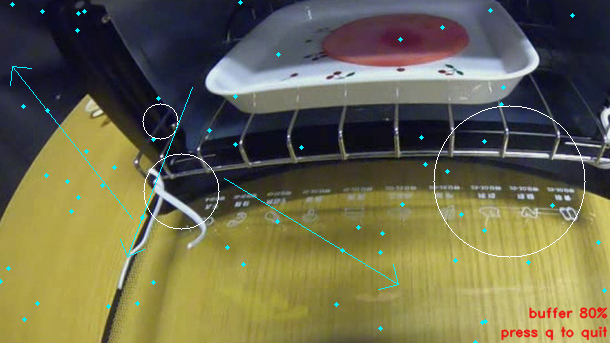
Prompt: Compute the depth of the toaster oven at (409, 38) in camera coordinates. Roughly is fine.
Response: 0.19 m

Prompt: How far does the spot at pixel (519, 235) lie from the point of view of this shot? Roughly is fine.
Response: 0.17 m

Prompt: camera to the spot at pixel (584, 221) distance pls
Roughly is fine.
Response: 0.16 m

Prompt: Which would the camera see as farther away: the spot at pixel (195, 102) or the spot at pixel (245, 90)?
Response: The spot at pixel (195, 102)

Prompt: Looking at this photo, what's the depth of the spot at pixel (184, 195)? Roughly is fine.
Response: 0.22 m

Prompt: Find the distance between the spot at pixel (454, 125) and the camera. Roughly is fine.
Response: 0.16 m

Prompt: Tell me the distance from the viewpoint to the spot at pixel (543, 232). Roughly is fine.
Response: 0.17 m

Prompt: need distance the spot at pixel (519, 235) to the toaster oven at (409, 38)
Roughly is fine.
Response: 0.14 m

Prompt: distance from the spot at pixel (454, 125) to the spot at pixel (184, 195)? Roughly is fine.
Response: 0.16 m

